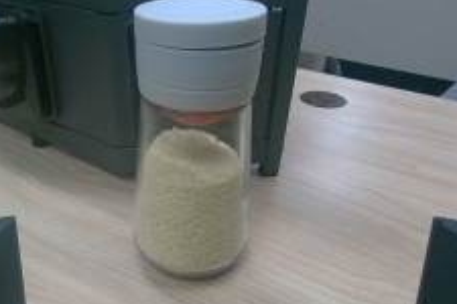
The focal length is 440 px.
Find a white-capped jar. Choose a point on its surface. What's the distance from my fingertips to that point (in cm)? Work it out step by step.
Where the fingertips would meet: at (214, 238), depth ≈ 11.2 cm
White-capped jar: at (193, 134), depth ≈ 21.6 cm
Ahead = object depth - fingertip depth = 21.6 - 11.2 = 10.4 cm
Right of the fingertips ≈ -0.1 cm
Down from the fingertips ≈ -4.3 cm
Total distance = sqrt(ahead^2 + right^2 + down^2) = sqrt(10.4^2 + (-0.1)^2 + (-4.3)^2) = 11.3 cm
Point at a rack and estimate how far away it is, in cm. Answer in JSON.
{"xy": [106, 53], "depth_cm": 29.6}
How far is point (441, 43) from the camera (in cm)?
136.9
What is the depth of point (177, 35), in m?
0.184
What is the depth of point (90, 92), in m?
0.325
